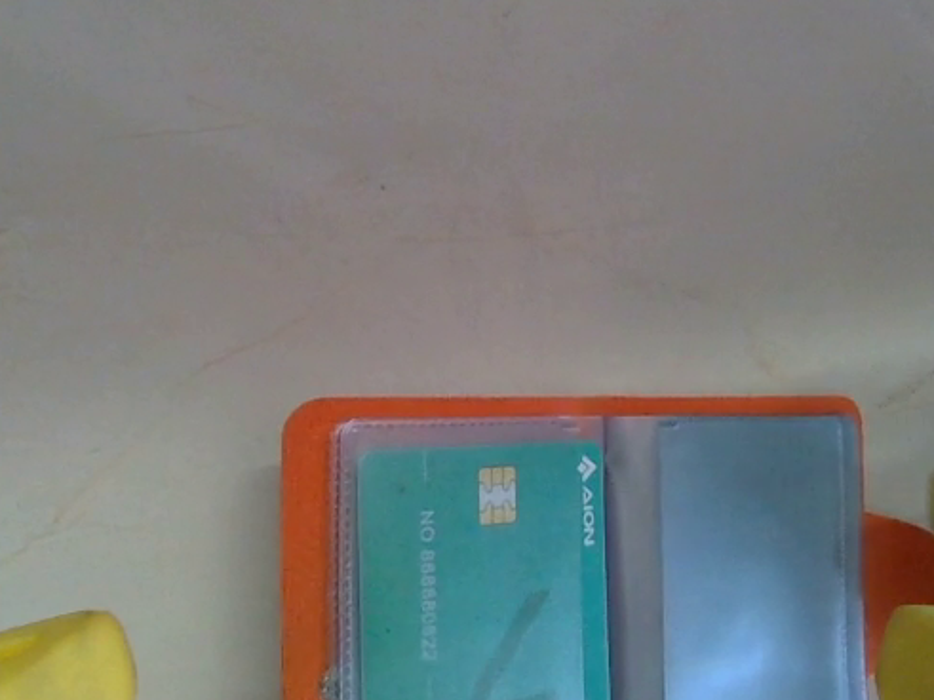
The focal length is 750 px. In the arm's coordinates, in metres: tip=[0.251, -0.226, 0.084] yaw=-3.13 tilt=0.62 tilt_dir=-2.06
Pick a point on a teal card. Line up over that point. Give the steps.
Teal card: at (482, 579)
Where the gripper would land: (422, 584)
Gap right in the image ≈ 0.011 m
Gap up in the image ≈ 0.001 m
Image right, in the arm's axes = (cos(yaw), sin(yaw)) = (cos(-3.13), sin(-3.13)) = (-1.000, -0.012)
Image up, in the arm's axes = (-sin(yaw), cos(yaw)) = (0.012, -1.000)
Move = gap right * image right + gap up * image up = 0.011 * (-1.000, -0.012) + 0.001 * (0.012, -1.000) = (-0.011, -0.001) m
Target = tip + move = (0.251, -0.226) + (-0.011, -0.001) = (0.240, -0.227) m
Length of the move = sqrt((-0.011)^2 + (-0.001)^2) = 0.011 m
Lined up already (within 0.02 m)? 0.011 < 0.02, so yes
